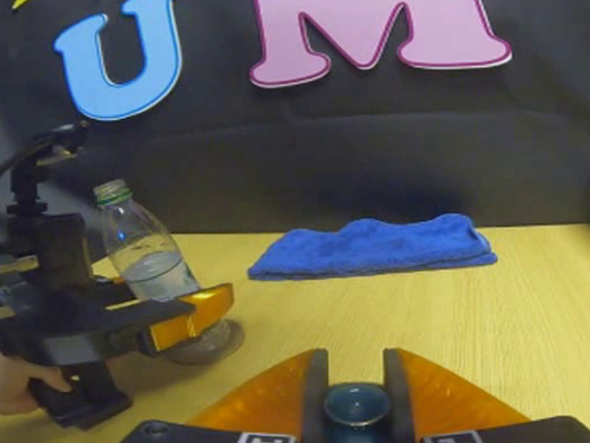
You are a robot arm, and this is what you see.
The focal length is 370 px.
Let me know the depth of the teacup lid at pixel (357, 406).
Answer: about 10.0 centimeters
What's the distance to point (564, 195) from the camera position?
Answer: about 45.5 centimeters
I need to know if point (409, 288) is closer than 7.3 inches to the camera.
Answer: no
